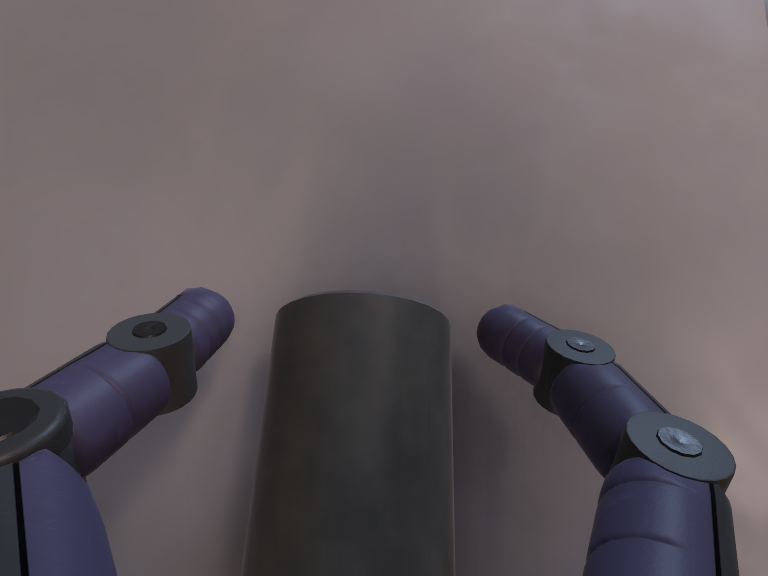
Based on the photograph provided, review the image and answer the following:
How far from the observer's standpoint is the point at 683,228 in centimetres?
17.7

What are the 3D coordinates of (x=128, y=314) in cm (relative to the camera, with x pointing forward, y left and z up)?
(18.9, 10.1, -1.0)

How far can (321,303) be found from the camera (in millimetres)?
124

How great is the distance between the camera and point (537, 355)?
11.9 cm

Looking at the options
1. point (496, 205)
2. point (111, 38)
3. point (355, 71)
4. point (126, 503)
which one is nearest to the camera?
point (126, 503)

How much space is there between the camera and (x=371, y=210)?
19.6 cm

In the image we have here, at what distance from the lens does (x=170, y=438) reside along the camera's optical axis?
168mm

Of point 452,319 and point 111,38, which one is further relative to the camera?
point 111,38

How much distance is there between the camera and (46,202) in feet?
0.71

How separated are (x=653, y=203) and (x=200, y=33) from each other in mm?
234

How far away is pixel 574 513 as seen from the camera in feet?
0.47

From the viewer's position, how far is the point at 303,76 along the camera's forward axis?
0.758 ft

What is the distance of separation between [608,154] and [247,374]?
164 mm

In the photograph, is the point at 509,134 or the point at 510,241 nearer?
the point at 510,241

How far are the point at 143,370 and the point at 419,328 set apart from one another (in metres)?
0.06

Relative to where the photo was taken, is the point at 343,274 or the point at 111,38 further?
the point at 111,38

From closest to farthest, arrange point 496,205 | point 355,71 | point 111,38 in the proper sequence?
point 496,205 < point 355,71 < point 111,38

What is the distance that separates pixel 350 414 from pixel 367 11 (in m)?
0.22

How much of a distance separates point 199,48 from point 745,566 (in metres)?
0.30

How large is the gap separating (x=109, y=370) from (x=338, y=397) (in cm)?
4.8

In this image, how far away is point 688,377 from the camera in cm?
15.6

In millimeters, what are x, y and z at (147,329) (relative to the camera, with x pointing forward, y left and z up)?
(107, 53, -9)

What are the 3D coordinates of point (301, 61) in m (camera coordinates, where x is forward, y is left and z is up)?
(0.235, 0.040, 0.111)
